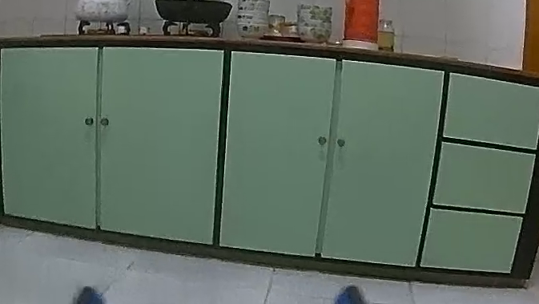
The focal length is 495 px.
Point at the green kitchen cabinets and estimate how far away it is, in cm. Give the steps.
Location: (154, 141)
Endpoints: (157, 237), (161, 49)
Apparent span = sqrt((161 - 157)**2 + (237 - 49)**2) = 188 px
Physical span ~ 68.9 cm
Depth = focal length * physical span / apparent span = 495 * 68.9 / 188 = 181.4 cm
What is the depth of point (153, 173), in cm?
178.3
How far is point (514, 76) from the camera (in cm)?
142.5
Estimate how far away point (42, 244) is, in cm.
183.5
